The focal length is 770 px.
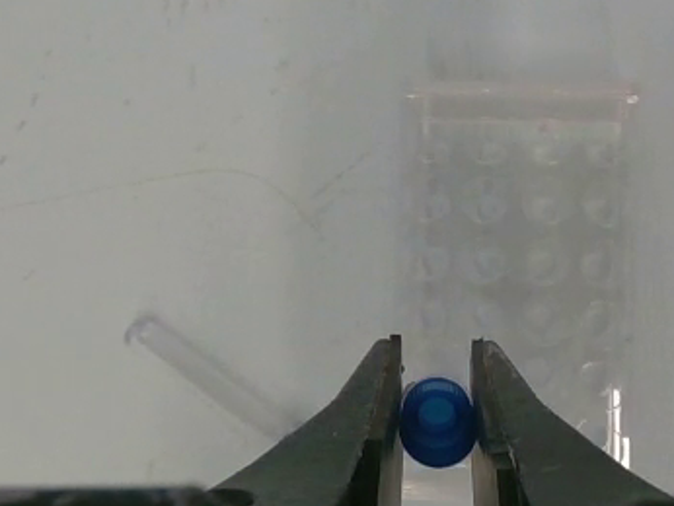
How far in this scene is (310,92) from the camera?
0.289 m

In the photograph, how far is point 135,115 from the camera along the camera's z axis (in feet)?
1.005

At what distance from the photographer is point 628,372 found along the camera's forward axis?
0.250 meters

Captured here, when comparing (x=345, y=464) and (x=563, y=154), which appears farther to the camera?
(x=563, y=154)

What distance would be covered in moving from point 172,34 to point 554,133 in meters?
0.151

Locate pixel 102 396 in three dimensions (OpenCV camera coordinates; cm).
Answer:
(-8.7, 5.4, 29.9)

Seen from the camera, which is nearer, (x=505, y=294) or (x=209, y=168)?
(x=505, y=294)

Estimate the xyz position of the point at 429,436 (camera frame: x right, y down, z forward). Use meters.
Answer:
(0.015, 0.030, 0.125)

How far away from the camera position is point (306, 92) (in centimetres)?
28.9

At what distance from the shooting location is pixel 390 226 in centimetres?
27.6

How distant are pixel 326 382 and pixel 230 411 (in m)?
0.038

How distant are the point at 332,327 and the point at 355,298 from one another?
0.014 meters

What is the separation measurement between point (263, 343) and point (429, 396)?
0.163 metres

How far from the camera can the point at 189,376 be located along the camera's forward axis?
291mm

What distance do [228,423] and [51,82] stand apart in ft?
0.495

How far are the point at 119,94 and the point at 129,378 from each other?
109 millimetres

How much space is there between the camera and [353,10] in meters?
0.288

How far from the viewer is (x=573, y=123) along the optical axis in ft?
0.862

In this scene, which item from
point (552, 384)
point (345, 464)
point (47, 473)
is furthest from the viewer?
point (47, 473)

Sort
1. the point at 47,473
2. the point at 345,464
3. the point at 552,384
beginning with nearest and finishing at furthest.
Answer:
the point at 345,464 < the point at 552,384 < the point at 47,473

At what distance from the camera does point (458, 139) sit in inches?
10.75

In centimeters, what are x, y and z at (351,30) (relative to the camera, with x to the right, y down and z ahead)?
(0.6, -8.3, 28.7)

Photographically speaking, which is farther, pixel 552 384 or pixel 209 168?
pixel 209 168
